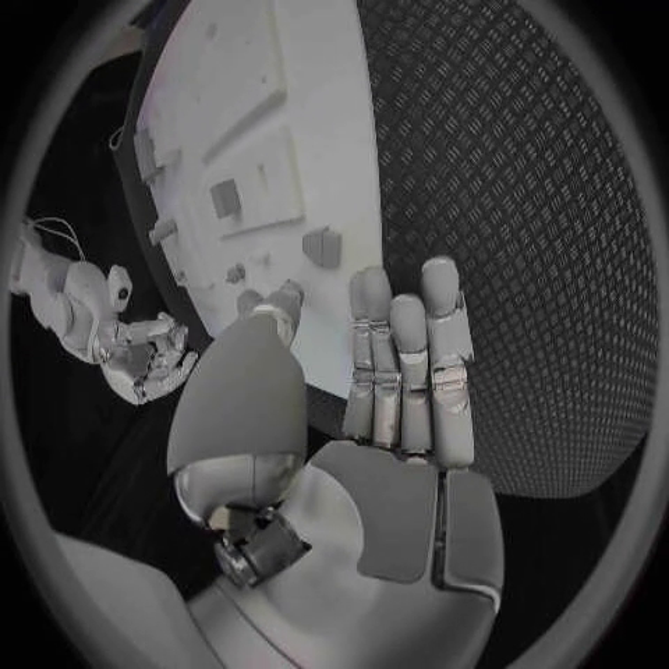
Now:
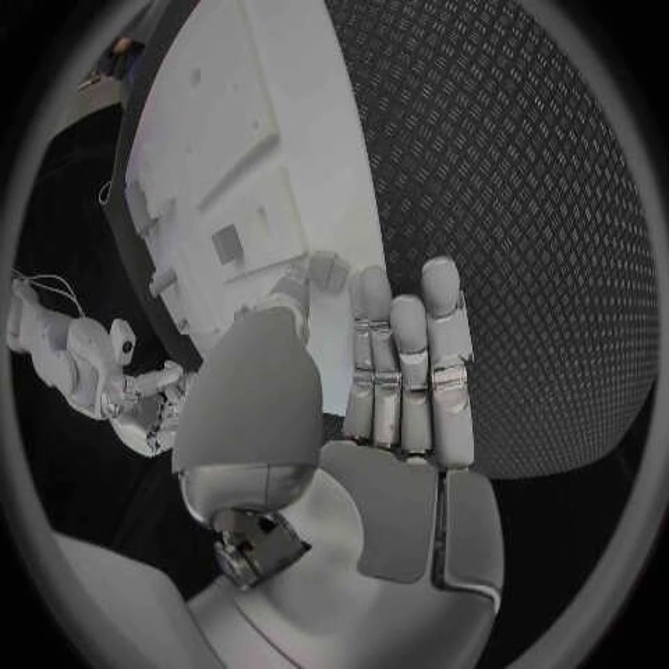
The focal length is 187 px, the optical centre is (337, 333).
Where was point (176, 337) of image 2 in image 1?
[173, 288]
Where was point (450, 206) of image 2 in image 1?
[457, 194]
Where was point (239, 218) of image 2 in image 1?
[239, 173]
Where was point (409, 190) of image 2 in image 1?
[414, 168]
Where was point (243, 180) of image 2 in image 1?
[247, 136]
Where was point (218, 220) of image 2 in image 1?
[219, 173]
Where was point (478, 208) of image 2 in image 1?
[486, 202]
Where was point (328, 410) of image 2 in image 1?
[312, 381]
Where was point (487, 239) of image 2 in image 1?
[492, 236]
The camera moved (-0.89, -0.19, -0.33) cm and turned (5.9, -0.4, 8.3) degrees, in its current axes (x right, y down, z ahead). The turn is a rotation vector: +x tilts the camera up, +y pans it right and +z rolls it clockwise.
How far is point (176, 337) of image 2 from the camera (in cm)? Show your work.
Match in image 1: (173, 288)
Lens distortion: too large to triangulate
Estimated depth ≈ 35.7 cm
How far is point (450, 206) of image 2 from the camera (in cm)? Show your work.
Match in image 1: (457, 194)
Lens distortion: too large to triangulate
Estimated depth ≈ 8.4 cm
